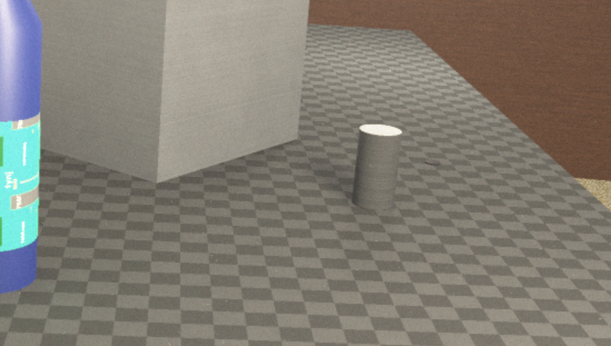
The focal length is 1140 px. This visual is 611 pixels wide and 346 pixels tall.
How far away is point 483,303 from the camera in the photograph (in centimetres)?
106.9

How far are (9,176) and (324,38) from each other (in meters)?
1.457

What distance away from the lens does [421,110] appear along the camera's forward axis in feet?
5.930

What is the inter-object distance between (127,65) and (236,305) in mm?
418

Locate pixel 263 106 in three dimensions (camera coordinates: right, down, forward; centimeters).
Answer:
(-5.5, -8.7, 148.6)

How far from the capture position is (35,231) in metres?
1.014

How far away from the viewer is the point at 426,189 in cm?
140.1

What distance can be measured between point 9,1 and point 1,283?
0.805 feet

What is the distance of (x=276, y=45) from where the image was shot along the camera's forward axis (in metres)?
1.479

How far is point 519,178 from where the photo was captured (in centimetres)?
148.4

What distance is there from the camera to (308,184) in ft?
4.528

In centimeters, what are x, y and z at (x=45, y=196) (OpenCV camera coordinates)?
(-28.7, 2.6, 125.2)

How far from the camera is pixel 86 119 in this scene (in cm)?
137.5

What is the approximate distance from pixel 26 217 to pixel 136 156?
0.356 meters

